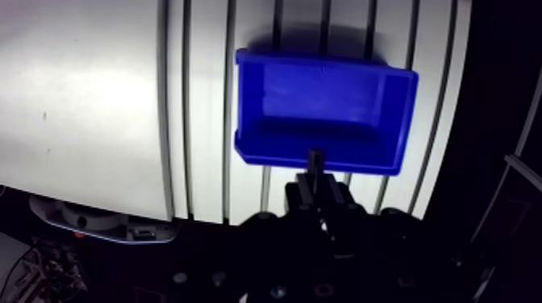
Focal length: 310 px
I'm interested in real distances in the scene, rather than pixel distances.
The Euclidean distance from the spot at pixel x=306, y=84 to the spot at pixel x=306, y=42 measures 4.6cm.
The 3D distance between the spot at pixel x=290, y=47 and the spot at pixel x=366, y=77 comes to 8.9cm.
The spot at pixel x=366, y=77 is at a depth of 31.8cm.
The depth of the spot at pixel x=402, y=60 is 30.6cm.
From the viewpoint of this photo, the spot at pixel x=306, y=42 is 31.1cm away.
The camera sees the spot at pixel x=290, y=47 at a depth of 31.5cm.
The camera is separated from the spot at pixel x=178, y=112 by 35.7cm.
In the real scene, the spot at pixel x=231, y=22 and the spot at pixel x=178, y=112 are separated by 12.2cm, point to point.
